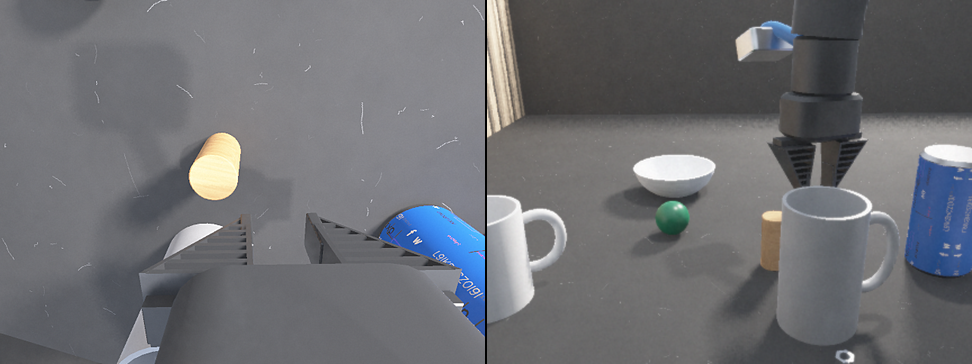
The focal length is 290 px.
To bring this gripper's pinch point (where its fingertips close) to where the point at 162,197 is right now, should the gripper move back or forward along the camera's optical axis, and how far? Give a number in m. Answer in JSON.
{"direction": "forward", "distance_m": 0.086}

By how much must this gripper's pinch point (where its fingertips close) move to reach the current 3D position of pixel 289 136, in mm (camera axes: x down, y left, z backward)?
(-56, -16, -66)

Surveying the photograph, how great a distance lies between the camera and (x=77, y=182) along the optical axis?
0.733ft

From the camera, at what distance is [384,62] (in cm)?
18.7

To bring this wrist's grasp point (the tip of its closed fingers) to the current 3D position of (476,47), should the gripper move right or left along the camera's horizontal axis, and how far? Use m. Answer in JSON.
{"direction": "right", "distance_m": 0.131}

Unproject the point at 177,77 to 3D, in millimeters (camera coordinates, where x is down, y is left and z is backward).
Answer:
(-70, 43, -193)

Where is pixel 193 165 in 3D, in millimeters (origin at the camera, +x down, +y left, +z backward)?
(-9, 27, -157)

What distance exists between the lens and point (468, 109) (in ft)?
0.646

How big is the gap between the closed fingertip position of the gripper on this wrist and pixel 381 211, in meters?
0.126

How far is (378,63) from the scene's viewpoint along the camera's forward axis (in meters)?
0.187

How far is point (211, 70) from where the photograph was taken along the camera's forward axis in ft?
0.626

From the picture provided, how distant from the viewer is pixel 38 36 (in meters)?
0.186

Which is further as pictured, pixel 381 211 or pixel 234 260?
pixel 381 211

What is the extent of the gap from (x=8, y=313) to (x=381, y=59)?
386 millimetres

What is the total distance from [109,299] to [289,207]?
18.7cm

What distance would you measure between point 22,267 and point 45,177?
96mm

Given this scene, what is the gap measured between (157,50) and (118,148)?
75 mm

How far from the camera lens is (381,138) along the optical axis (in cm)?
20.5

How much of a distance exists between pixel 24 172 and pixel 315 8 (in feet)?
0.781

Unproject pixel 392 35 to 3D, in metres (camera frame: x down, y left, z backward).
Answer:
(-0.092, -0.094, -0.181)

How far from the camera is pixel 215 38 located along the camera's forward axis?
18.4 cm

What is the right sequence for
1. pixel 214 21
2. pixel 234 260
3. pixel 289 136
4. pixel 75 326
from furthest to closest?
pixel 75 326
pixel 289 136
pixel 214 21
pixel 234 260

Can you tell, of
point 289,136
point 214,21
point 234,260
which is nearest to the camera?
point 234,260

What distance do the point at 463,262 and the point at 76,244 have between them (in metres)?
0.279

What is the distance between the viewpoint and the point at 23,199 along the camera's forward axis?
0.230 m
